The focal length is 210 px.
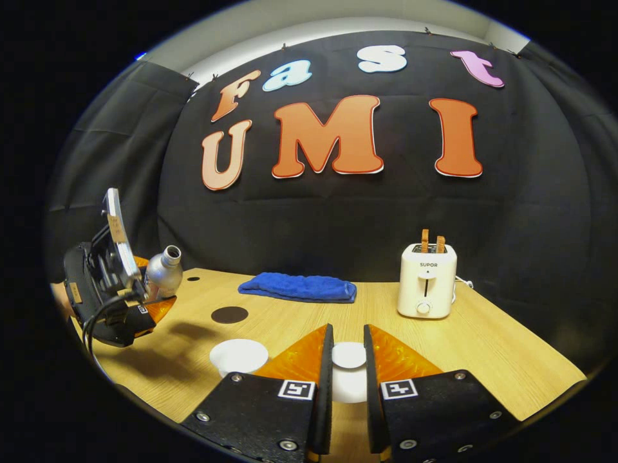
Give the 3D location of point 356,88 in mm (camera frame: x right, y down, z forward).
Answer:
(130, -545, 515)

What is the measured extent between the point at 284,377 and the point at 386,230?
0.55 metres

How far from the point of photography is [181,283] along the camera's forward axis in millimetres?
678

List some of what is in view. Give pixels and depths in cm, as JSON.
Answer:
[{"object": "blue towel", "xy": [297, 287], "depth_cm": 58.1}, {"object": "teacup", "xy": [238, 355], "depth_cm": 21.4}, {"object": "dark round coaster", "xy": [229, 315], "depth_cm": 45.2}, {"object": "white toaster", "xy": [427, 287], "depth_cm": 33.8}]

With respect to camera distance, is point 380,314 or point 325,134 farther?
point 325,134

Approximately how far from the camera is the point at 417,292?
351 millimetres

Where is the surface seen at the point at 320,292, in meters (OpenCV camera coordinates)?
(0.027, 0.188, 0.540)

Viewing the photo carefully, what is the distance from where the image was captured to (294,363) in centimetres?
9.6

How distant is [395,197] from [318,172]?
9.87 inches

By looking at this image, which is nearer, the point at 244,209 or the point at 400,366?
the point at 400,366

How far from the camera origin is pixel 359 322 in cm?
39.3

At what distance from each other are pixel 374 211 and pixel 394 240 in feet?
0.38

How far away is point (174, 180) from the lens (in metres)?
0.92

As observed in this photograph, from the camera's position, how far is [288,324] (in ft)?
1.35

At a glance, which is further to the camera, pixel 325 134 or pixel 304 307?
pixel 325 134

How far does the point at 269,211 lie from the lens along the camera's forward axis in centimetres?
71.0

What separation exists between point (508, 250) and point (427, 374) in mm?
623

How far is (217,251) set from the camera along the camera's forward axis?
0.83m
